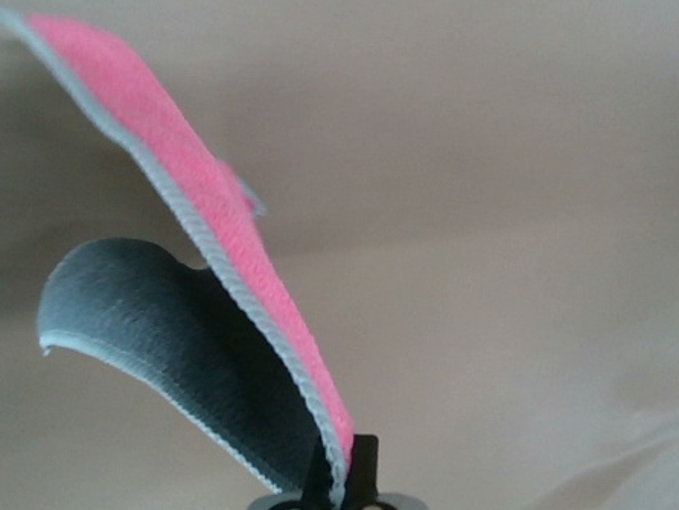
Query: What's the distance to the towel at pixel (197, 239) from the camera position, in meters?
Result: 0.159
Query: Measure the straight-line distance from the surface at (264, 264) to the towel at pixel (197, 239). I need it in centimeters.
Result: 1.9
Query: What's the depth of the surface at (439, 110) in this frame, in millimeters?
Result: 449
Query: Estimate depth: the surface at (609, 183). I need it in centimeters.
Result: 55.8
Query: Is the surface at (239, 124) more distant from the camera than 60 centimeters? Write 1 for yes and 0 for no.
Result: 0
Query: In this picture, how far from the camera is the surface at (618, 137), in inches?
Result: 21.2
